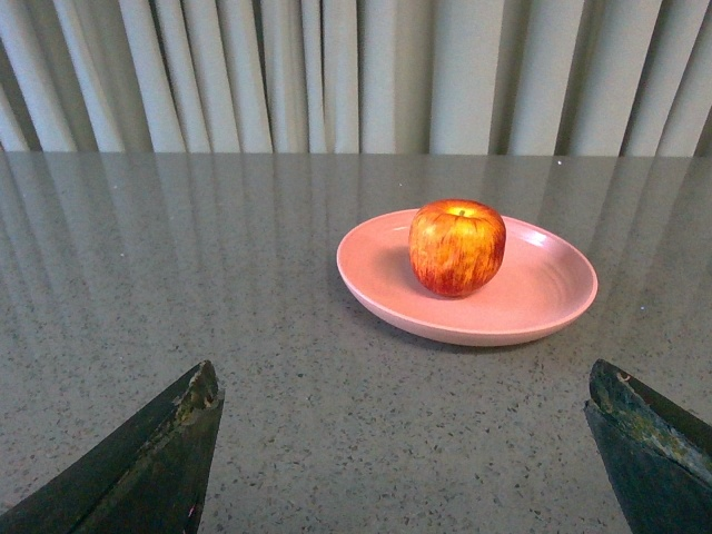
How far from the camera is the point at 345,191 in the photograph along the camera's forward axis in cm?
55.5

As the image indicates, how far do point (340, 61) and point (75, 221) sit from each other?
41.5 cm

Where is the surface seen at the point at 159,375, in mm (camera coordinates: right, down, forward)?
(-117, 61, 263)

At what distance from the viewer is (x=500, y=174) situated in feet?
2.075

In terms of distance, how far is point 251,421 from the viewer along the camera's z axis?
232mm

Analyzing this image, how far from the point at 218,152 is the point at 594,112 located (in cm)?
59.6

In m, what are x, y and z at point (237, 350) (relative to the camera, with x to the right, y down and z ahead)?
(-0.075, 0.049, 0.282)

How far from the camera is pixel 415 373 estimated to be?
265 mm

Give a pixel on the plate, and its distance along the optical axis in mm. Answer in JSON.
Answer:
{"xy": [545, 290], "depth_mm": 337}

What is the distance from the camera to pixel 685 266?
390 mm

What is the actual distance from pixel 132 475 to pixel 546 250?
0.368m

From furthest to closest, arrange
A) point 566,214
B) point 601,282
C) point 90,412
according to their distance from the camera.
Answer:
point 566,214, point 601,282, point 90,412

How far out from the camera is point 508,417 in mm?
235

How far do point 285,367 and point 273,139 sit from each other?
1.762 feet

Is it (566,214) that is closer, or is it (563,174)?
(566,214)

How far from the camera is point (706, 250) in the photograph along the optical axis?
42.0 cm

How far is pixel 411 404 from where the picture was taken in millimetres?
243

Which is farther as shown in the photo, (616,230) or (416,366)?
(616,230)

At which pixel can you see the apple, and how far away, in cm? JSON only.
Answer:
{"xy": [458, 247], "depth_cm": 29.5}
